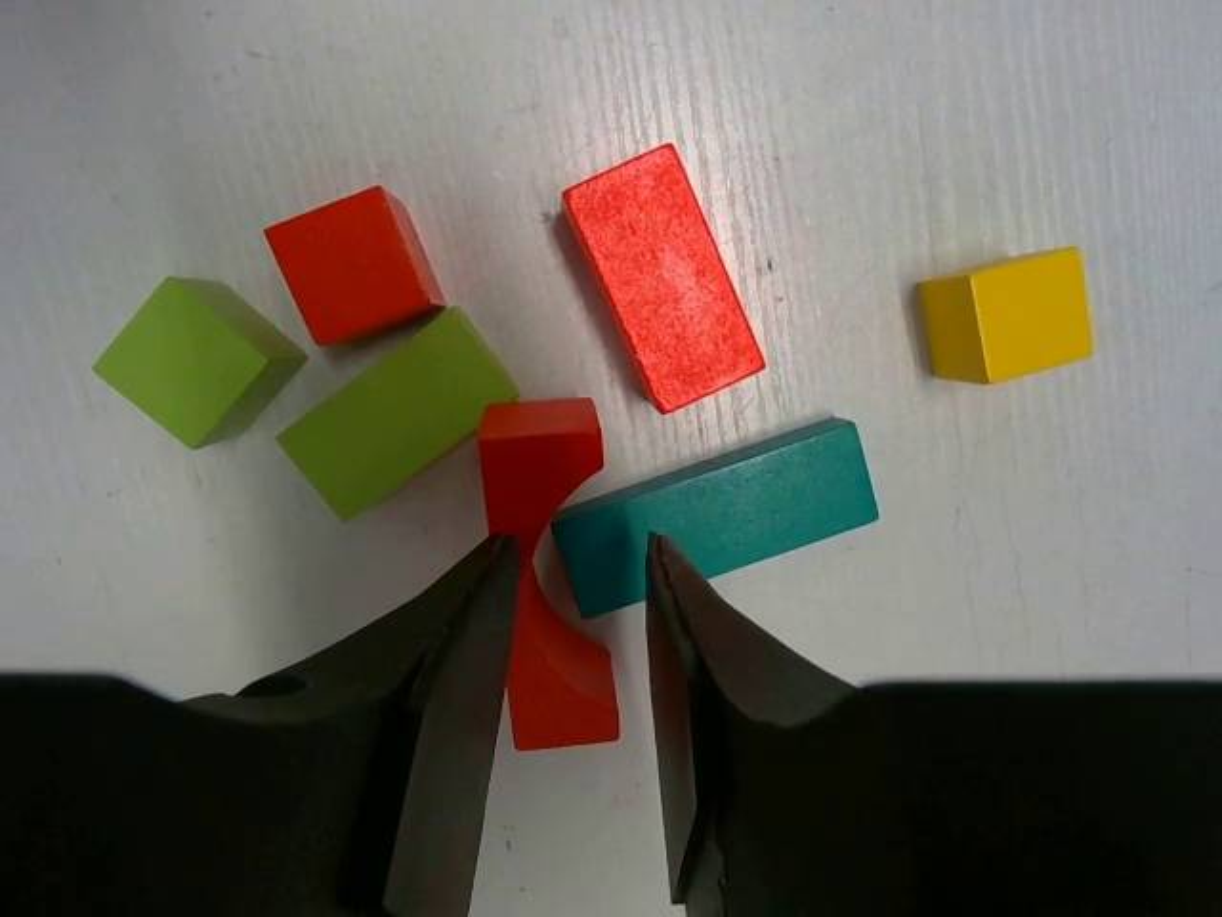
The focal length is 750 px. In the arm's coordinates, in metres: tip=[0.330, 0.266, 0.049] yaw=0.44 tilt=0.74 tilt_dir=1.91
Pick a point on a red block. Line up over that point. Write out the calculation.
Red block: pixel (638, 220)
Where the gripper would land: (575, 525)
Offset right in the picture ≈ 0.013 m
Offset up in the picture ≈ 0.066 m
Picture right, in the arm's axes = (cos(yaw), sin(yaw)) = (cos(0.44), sin(0.44)) = (0.905, 0.426)
Picture up, in the arm's axes = (-sin(yaw), cos(yaw)) = (-0.426, 0.905)
Move = offset right · picture right + offset up · picture up = 0.013 · (0.905, 0.426) + 0.066 · (-0.426, 0.905) = (-0.016, 0.065) m
Goal = tip + move = (0.330, 0.266) + (-0.016, 0.065) = (0.314, 0.331) m
Length of the move = √((-0.016)² + 0.065²) = 0.067 m
Lined up to begin with (within 0.02 m)? 0.067 ≥ 0.02, so no
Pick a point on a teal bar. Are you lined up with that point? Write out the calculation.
Teal bar: pixel (778, 495)
Where the gripper would land: (575, 525)
Offset right in the picture ≈ 0.049 m
Offset up in the picture ≈ 0.007 m
Picture right, in the arm's axes = (cos(yaw), sin(yaw)) = (cos(0.44), sin(0.44)) = (0.905, 0.426)
Picture up, in the arm's axes = (-sin(yaw), cos(yaw)) = (-0.426, 0.905)
Move = offset right · picture right + offset up · picture up = 0.049 · (0.905, 0.426) + 0.007 · (-0.426, 0.905) = (0.041, 0.027) m
Goal = tip + move = (0.330, 0.266) + (0.041, 0.027) = (0.371, 0.293) m
Length of the move = √(0.041² + 0.027²) = 0.049 m
Lined up (within 0.02 m)? 0.049 ≥ 0.02, so no
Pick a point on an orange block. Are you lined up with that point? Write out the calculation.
Orange block: pixel (541, 447)
Where the gripper would land: (575, 525)
Offset right in the picture ≈ -0.006 m
Offset up in the picture ≈ 0.022 m
Picture right, in the arm's axes = (cos(yaw), sin(yaw)) = (cos(0.44), sin(0.44)) = (0.905, 0.426)
Picture up, in the arm's axes = (-sin(yaw), cos(yaw)) = (-0.426, 0.905)
Move = offset right · picture right + offset up · picture up = -0.006 · (0.905, 0.426) + 0.022 · (-0.426, 0.905) = (-0.015, 0.017) m
Goal = tip + move = (0.330, 0.266) + (-0.015, 0.017) = (0.315, 0.283) m
Length of the move = √((-0.015)² + 0.017²) = 0.023 m
Lined up (within 0.02 m)? 0.023 ≥ 0.02, so no
